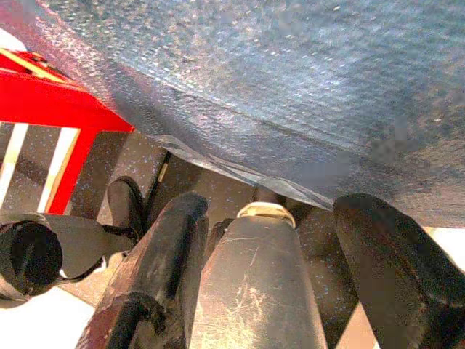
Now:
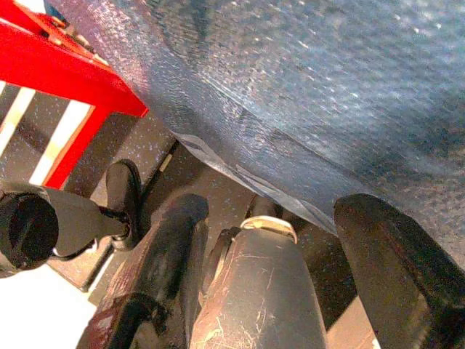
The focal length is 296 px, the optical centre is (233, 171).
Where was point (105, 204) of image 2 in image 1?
[111, 223]
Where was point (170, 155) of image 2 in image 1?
[165, 165]
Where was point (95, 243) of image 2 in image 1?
[104, 261]
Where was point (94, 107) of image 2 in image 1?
[79, 130]
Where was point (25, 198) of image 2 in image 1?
[23, 226]
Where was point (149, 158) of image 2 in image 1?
[146, 171]
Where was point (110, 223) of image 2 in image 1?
[115, 240]
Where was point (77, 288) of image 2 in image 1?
hidden
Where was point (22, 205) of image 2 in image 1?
[20, 233]
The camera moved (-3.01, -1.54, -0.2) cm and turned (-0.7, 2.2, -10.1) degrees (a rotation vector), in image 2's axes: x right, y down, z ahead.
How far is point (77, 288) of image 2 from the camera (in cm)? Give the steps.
Match in image 1: hidden, so can't triangulate
Estimated depth ≈ 69.2 cm
